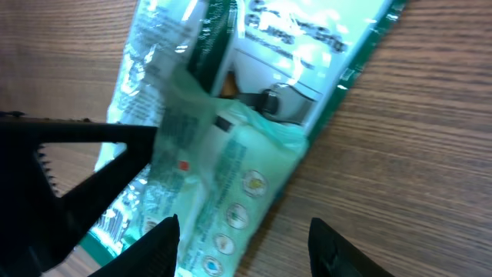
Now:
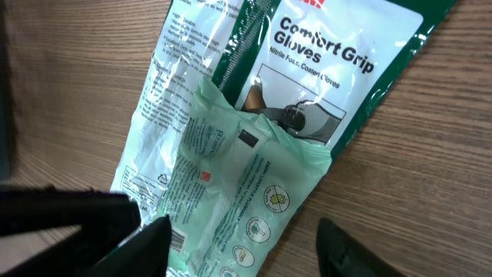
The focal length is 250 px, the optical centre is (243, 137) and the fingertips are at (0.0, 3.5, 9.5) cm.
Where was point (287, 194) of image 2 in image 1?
[265, 178]
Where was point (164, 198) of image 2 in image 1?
[143, 191]
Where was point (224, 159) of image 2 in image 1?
[201, 147]
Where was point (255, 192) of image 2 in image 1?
[233, 178]
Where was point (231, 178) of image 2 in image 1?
[208, 165]
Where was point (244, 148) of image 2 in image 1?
[221, 134]
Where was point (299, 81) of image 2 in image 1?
[273, 65]
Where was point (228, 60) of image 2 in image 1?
[201, 46]
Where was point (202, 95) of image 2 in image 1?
[177, 84]
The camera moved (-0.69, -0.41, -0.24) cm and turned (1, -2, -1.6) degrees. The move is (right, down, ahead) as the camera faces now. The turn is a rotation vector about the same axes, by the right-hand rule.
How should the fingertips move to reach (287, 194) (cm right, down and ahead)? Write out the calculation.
Match in image 1: (265, 178)
Lens distortion: small, but the shift is too small to rely on once the turn is undone
Depth: about 11.6 cm
Right of the camera = (x - centre x) * depth / focal length = (287 - 243) * 11.6 / 250 = 2.0 cm
Down from the camera = (y - centre y) * depth / focal length = (194 - 137) * 11.6 / 250 = 2.6 cm
Offset = (right, down, depth) - fingertips = (2.0, 2.6, 11.6) - (0.0, 3.5, 9.5) = (2.0, -0.9, 2.1) cm
If I closed now, would that point be between the fingertips? no
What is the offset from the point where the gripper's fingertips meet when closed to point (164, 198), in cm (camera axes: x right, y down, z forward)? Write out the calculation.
Match in image 1: (143, 191)
Lens distortion: small
With the camera's turn undone = (143, 191) rotated by (-1, 2, 1.6) degrees = (151, 192)
Shift in x = 151 - 164 = -13 px
Pixels from centre = 151 - 243 = -92 px
Depth = (focal length * move right - pixels from centre * move ahead) / shift = (250 * (-0.69) - (-92) * (-0.24)) / (-13) = (-172.5 - 22.08) / (-13) = -194.58 / (-13) = 15.0 cm
Right of the camera = (x - centre x) * depth / focal length = (164 - 243) * 15.0 / 250 = -4.7 cm
Down from the camera = (y - centre y) * depth / focal length = (198 - 137) * 15.0 / 250 = 3.7 cm
Offset = (right, down, depth) - fingertips = (-4.7, 3.7, 15.0) - (0.0, 3.5, 9.5) = (-4.7, 0.2, 5.5) cm
If I closed now, would that point be between the fingertips? no
